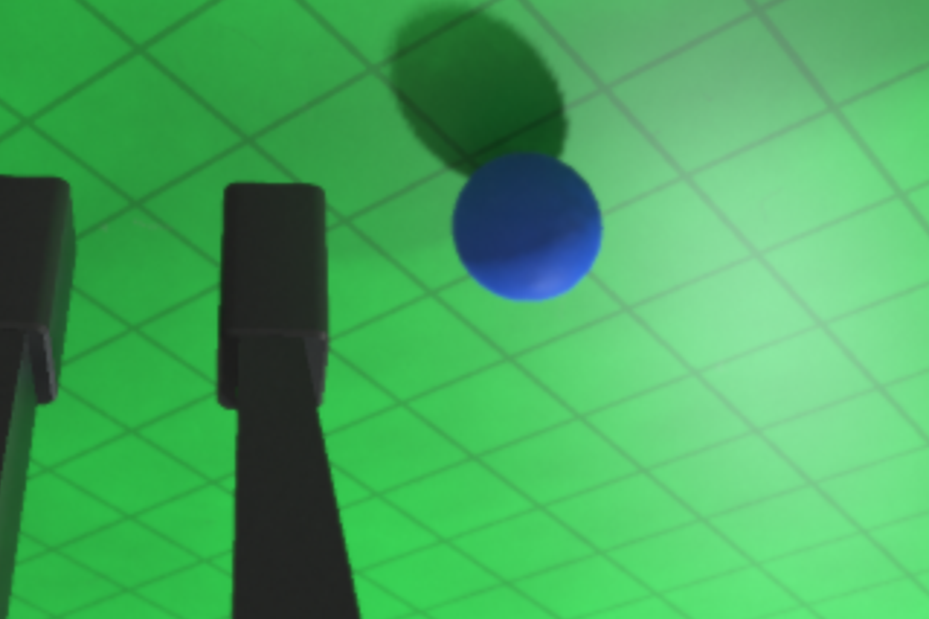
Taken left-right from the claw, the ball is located 0.08 m to the right.
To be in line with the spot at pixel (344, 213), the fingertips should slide 0.03 m to the right.
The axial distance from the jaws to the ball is 0.13 m.
